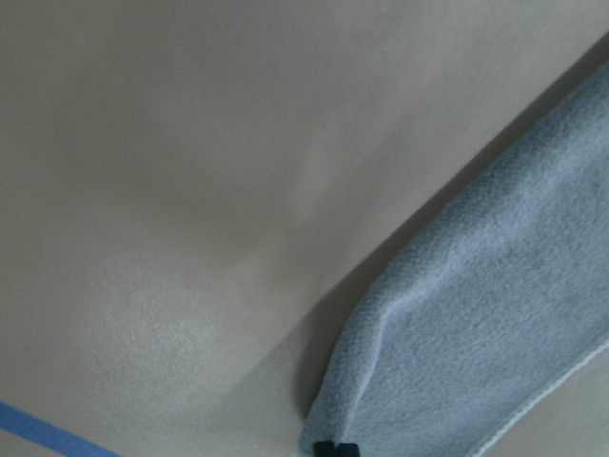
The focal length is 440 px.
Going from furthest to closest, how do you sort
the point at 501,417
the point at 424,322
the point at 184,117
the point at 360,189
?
1. the point at 501,417
2. the point at 424,322
3. the point at 360,189
4. the point at 184,117

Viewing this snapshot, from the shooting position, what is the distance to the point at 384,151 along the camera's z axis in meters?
0.157

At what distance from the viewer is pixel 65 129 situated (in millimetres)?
129

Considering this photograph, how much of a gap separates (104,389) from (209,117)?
11.2cm

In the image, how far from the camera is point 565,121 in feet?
0.548

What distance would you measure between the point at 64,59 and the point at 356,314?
13.5cm

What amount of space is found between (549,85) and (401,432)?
6.51 inches

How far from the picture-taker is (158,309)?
0.161 metres

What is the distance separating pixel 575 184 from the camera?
176mm

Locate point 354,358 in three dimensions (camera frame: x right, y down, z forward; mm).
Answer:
(21, 54, 187)

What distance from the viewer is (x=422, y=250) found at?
175 millimetres

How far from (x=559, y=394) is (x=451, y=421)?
0.239 feet

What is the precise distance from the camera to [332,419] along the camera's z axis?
0.605 ft

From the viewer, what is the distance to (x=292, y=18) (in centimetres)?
13.2

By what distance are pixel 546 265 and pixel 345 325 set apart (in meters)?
0.090

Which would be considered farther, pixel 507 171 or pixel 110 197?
pixel 507 171

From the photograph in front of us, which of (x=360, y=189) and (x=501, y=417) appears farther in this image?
(x=501, y=417)

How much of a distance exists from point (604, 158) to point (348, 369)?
133mm

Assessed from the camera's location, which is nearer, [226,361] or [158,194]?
[158,194]

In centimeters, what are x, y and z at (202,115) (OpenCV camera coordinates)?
(-3.2, -3.5, 13.7)

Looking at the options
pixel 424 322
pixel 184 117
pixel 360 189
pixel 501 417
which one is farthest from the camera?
pixel 501 417

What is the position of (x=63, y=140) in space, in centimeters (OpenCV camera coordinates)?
(-7.1, -2.7, 13.0)

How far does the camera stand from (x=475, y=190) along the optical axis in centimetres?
17.2
